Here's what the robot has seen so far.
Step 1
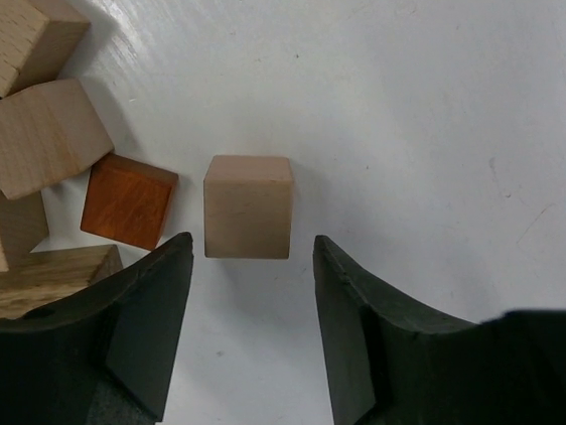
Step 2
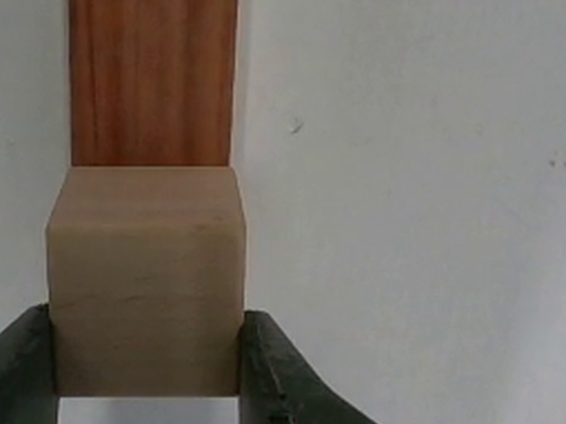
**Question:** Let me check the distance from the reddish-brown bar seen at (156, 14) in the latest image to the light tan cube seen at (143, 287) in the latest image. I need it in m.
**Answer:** around 0.050 m

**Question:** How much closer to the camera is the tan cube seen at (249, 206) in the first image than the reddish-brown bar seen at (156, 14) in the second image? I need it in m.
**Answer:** 0.023 m

